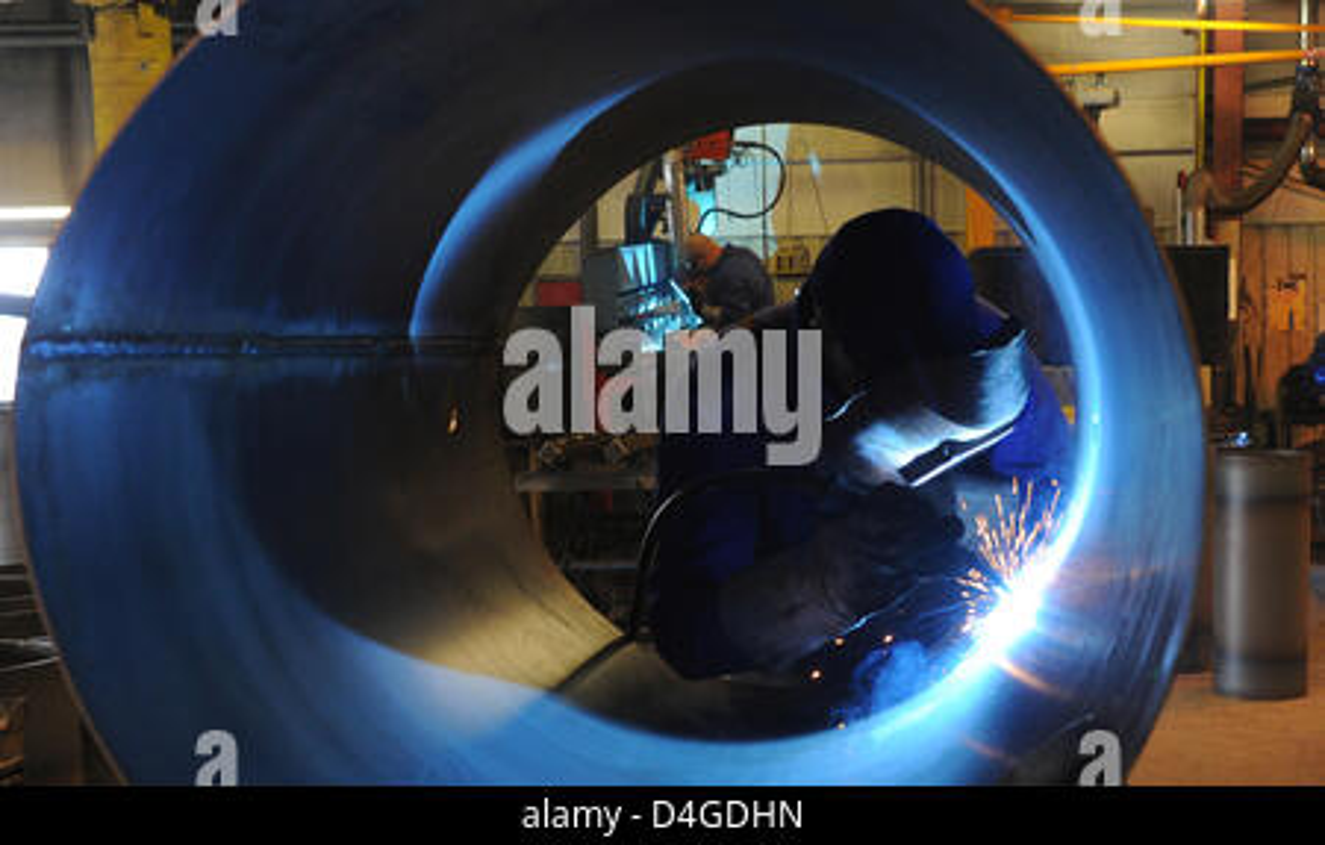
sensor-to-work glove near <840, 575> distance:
7.3 ft.
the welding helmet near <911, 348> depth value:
7.3 ft.
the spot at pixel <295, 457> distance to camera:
7.1 ft.
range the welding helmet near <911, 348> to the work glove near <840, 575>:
1.1 ft.
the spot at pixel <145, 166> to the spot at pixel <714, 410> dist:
3.5 ft.
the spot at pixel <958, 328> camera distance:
7.4 ft.
